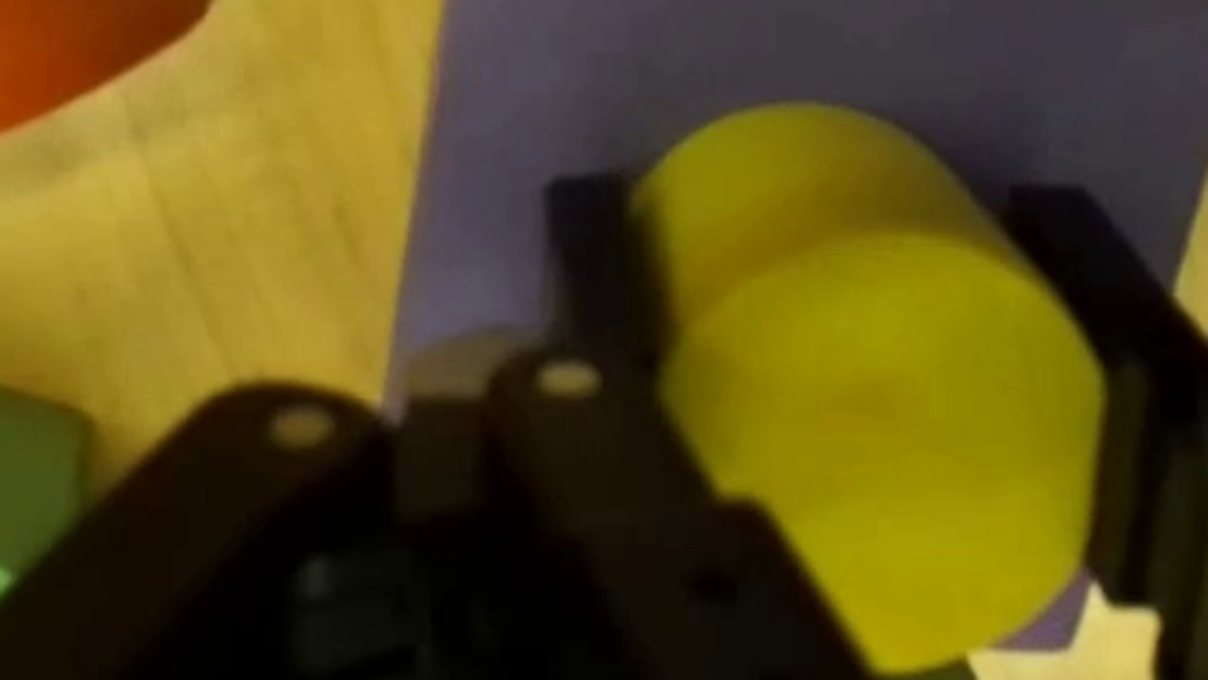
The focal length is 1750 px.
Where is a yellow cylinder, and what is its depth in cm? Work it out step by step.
Location: (877, 375)
Edges: (684, 144), (1051, 594)
Size in the image = sqrt((1051 - 684)**2 + (594 - 144)**2) = 581 px
Physical size ~ 5.1 cm
Depth = focal length * physical size / size in the image = 1750 * 5.1 / 581 = 15.4 cm
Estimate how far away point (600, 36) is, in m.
0.168
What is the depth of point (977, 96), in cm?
17.1
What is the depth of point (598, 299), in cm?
14.1
